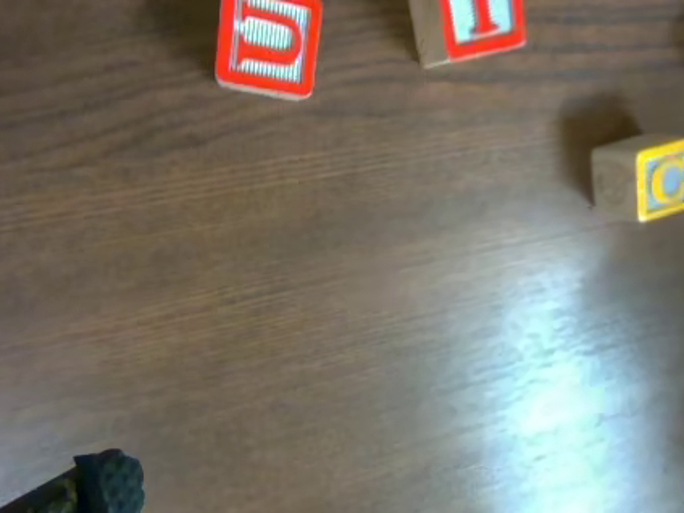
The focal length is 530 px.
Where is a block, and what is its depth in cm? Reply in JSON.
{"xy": [644, 166], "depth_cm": 21.5}
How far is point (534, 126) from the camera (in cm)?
22.8
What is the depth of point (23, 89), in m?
0.17
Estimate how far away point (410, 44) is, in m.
0.20
